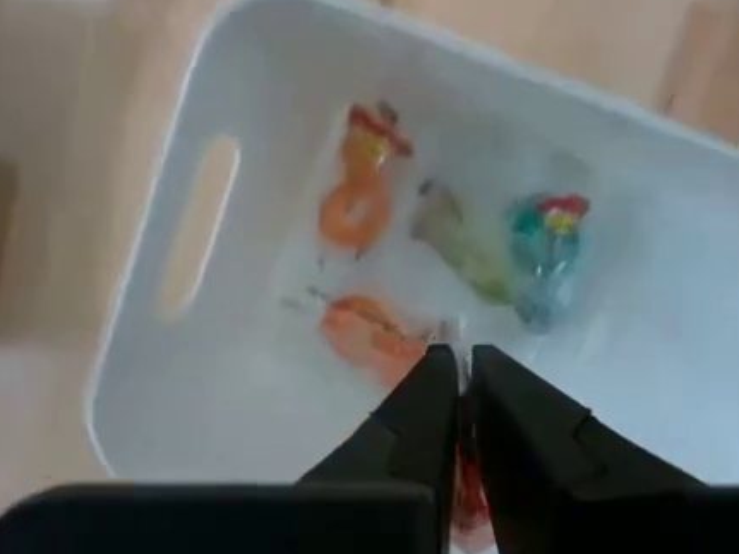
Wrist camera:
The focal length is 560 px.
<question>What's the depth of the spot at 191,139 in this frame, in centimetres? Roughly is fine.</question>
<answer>14</answer>
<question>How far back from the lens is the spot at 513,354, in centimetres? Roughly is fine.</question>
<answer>20</answer>
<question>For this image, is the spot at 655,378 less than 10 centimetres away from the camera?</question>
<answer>No</answer>
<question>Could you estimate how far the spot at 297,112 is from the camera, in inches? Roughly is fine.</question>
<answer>8</answer>
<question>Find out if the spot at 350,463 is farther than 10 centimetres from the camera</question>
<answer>No</answer>
